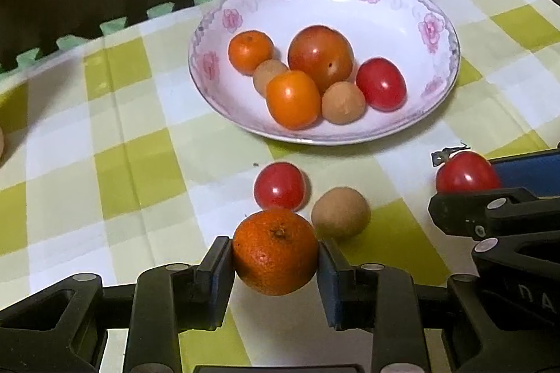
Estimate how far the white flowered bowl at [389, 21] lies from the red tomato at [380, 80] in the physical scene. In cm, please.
9.0 cm
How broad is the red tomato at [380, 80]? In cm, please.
2.7 cm
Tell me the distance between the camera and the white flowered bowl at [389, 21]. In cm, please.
31.7 cm
